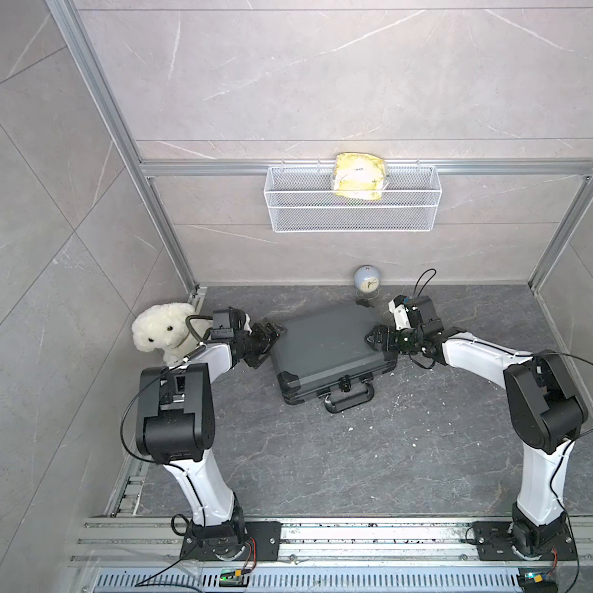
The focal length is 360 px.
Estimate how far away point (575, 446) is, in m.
0.884
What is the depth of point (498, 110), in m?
0.845
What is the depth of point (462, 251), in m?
1.172
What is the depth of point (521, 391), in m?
0.526
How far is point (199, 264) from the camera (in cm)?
121.5
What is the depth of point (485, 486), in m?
0.827
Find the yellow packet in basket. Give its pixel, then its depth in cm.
(358, 176), 87.7 cm
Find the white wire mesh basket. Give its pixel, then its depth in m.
(293, 201), 0.906 m
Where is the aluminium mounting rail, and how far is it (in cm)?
(105, 541), 76.5 cm
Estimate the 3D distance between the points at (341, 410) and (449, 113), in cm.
77.2
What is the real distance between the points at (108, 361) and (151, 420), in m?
0.445
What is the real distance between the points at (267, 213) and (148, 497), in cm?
72.1
